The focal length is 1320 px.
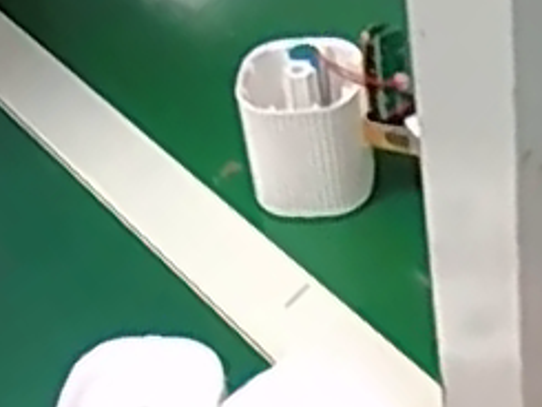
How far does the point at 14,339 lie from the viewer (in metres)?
0.608

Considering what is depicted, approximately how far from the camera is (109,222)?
2.099 ft

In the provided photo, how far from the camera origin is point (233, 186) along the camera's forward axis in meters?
0.628

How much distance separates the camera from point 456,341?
40.6 cm

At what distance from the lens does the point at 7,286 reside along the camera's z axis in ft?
2.070

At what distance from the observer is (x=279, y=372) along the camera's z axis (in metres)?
0.439

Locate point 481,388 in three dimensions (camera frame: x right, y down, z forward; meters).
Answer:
(0.067, 0.058, 0.419)

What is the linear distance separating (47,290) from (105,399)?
0.579ft

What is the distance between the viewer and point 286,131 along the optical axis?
0.576 metres

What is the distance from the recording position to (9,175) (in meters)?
0.678

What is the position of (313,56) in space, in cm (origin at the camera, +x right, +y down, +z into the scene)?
(1.9, -6.7, 60.0)

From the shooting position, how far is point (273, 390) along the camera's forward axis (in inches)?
17.23

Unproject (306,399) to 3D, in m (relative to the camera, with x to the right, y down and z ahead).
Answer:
(0.012, 0.064, 0.438)
